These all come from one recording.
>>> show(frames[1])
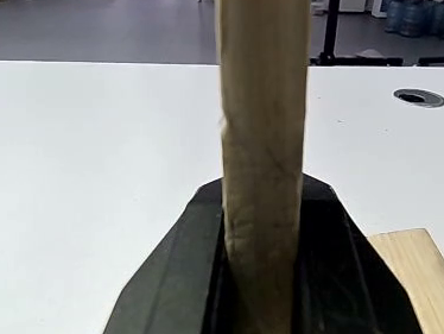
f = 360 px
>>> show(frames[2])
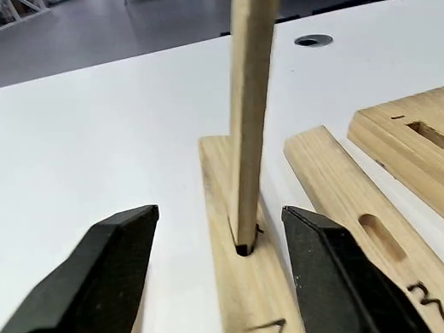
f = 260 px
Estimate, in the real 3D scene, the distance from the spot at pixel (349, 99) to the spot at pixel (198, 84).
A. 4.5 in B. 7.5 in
B
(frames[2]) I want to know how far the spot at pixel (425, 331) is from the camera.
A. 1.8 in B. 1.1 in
A
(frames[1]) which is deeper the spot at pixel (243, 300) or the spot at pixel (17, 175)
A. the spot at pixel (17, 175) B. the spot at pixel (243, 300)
A
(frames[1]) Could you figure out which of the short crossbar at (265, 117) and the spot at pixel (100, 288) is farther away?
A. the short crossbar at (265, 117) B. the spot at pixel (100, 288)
B
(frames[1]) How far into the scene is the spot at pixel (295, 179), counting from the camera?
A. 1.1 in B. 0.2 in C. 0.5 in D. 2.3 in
D
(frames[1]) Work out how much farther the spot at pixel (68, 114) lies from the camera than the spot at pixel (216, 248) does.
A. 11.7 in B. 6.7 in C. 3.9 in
A
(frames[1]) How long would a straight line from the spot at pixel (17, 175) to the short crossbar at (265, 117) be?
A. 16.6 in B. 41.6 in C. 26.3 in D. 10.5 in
D
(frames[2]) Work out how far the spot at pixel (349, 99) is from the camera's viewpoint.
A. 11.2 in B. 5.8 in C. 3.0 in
A
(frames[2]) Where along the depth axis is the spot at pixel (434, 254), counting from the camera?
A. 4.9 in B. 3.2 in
A
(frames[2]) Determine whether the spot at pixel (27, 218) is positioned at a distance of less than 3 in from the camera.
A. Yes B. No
B
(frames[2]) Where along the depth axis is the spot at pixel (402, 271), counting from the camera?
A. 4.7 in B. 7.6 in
A
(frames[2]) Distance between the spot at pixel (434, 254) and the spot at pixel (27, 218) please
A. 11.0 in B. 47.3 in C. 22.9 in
A
